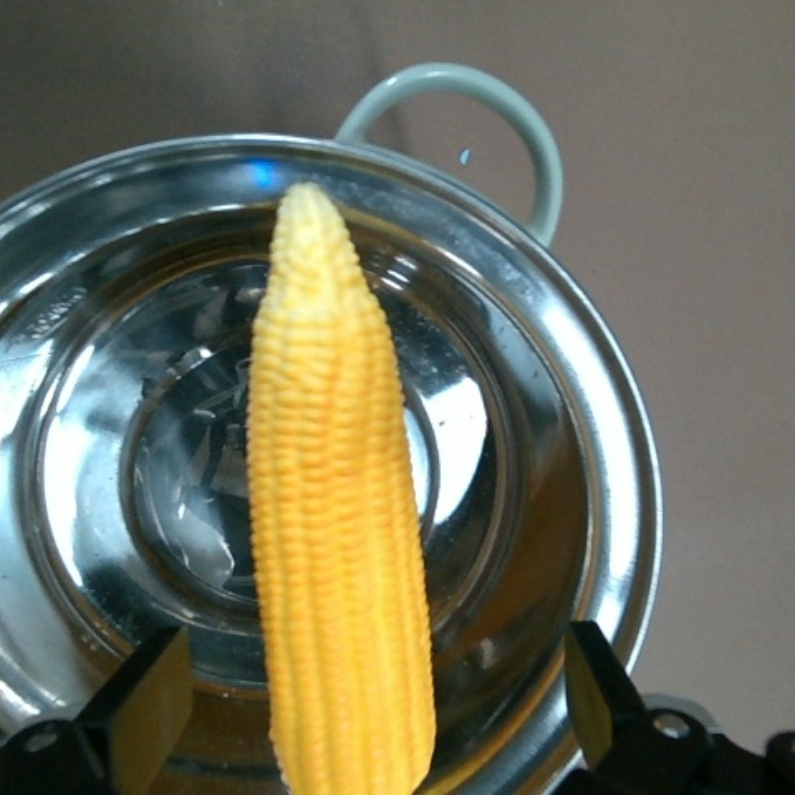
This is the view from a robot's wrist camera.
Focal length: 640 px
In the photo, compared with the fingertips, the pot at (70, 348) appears higher.
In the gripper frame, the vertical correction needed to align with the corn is 3.6 cm up.
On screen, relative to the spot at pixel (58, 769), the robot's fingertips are higher.
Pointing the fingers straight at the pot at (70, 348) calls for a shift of 10.6 cm to the left and 7.1 cm up.
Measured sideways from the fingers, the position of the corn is 1.3 cm to the left.
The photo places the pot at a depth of 21.2 cm.
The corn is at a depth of 16.7 cm.
